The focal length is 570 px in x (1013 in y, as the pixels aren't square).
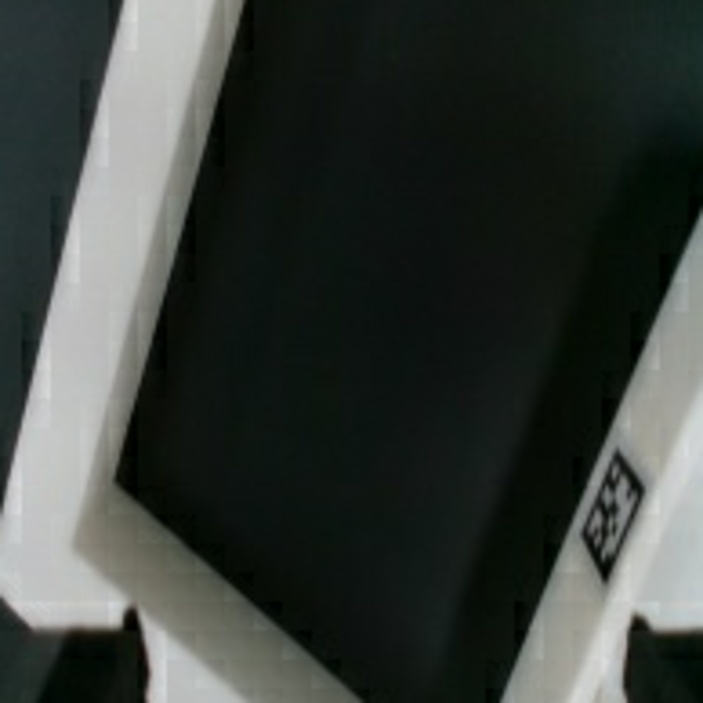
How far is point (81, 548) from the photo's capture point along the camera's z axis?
6.75 inches

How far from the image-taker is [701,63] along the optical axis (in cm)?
17.2

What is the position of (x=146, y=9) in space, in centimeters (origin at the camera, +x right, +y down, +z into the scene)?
(-5.3, -5.0, 14.9)

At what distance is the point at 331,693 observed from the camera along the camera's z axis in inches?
7.74

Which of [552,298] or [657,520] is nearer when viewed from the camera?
[657,520]

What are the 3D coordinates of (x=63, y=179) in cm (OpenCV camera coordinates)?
(-9.2, -3.1, 18.2)

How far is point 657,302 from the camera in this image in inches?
7.16

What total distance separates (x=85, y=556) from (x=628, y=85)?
181mm

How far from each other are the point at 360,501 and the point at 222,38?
0.093 m

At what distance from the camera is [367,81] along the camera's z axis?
0.175m

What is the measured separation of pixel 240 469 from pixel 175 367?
0.094ft

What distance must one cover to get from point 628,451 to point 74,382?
165 mm

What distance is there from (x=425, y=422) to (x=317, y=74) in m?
0.072

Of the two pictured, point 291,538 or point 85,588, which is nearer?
point 85,588

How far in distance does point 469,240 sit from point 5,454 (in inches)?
6.35

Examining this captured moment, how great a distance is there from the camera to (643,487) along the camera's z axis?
166 mm

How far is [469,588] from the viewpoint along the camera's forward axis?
7.75 inches

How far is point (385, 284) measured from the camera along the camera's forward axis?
0.602ft

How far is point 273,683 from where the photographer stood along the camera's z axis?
7.26 inches

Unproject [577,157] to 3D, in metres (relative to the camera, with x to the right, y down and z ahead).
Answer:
(0.069, -0.033, 0.177)
